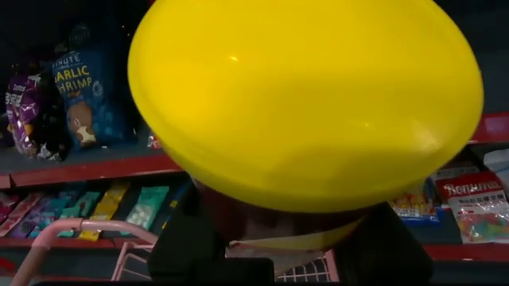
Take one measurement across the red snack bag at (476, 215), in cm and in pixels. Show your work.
Physical size ≈ 15.7 cm
Edge pixels: (469, 175), (481, 242)
Apparent size = sqrt((481 - 469)^2 + (242 - 175)^2) = 68 px
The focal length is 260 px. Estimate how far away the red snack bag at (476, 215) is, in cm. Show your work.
Depth = focal length * physical size / apparent size = 260 * 15.7 / 68 = 60.0 cm
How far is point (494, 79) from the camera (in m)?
0.35
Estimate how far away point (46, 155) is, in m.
0.63
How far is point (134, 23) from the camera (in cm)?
62.1
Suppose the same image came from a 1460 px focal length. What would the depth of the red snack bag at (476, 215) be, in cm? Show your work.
Depth = focal length * physical size / apparent size = 1460 * 15.7 / 68 = 337.1 cm
